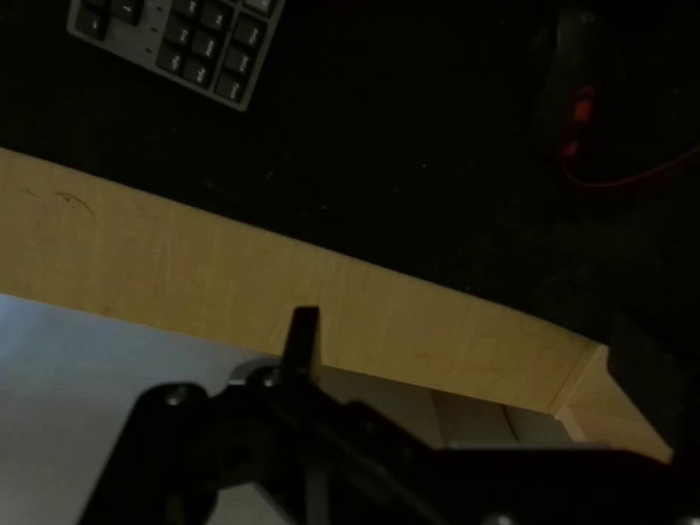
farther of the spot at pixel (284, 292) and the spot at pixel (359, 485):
The spot at pixel (284, 292).
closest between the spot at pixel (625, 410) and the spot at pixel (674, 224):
The spot at pixel (674, 224).
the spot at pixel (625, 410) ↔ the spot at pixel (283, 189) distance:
42.7 cm.
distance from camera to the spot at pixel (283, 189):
44.8 cm.
